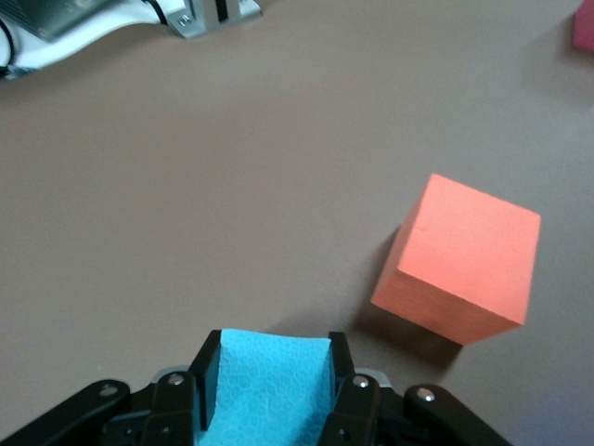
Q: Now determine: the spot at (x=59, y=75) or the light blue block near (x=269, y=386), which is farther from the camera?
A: Farther: the spot at (x=59, y=75)
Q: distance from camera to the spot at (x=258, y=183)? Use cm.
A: About 25.8 cm.
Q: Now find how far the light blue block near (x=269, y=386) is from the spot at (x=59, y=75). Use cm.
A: Somewhere around 31.4 cm.
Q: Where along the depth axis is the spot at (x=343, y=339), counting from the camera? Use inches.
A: I'd say 5.9 in.
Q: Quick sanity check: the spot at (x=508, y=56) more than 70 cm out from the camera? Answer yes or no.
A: No.
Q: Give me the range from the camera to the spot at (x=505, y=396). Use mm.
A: The spot at (x=505, y=396) sits about 199 mm away.
